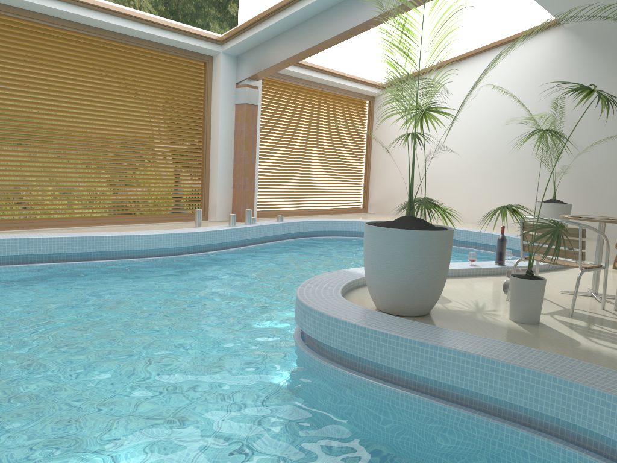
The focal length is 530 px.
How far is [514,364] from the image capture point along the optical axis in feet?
9.00

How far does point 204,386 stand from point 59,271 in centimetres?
376

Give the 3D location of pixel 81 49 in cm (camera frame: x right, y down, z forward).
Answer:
(-347, -278, 815)

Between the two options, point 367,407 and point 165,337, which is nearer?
point 367,407

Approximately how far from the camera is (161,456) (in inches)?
91.8

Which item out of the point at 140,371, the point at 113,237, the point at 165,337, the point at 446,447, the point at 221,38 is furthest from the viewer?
the point at 221,38

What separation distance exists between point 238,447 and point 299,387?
30.0 inches

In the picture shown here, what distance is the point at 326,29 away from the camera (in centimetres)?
850

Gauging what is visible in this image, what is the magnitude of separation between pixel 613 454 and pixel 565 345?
945 mm

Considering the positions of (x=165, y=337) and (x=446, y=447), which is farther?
(x=165, y=337)

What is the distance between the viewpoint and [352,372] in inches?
134

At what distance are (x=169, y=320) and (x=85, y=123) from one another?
17.0 ft

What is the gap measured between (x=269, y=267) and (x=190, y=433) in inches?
174

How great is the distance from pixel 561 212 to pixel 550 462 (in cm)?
848

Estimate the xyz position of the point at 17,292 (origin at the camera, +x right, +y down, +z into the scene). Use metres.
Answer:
(-2.76, 0.57, 5.07)

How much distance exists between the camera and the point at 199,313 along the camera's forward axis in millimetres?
4645

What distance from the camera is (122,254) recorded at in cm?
706

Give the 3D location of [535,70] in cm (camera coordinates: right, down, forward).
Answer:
(477, -338, 1121)

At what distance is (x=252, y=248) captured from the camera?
8620 millimetres

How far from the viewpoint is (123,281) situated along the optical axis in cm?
572

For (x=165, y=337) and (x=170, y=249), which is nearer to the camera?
(x=165, y=337)

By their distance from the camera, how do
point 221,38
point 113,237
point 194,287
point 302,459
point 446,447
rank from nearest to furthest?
point 302,459
point 446,447
point 194,287
point 113,237
point 221,38

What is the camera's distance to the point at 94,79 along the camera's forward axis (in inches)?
329
